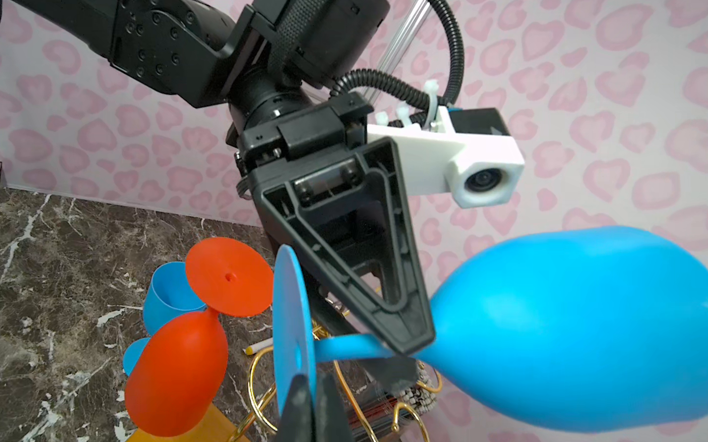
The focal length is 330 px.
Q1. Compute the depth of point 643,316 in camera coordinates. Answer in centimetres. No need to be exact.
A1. Approximately 13 cm.

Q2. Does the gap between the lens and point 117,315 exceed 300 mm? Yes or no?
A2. Yes.

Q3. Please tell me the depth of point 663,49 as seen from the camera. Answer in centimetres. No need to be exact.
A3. Approximately 57 cm.

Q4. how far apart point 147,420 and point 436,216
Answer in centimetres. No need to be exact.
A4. Approximately 64 cm.

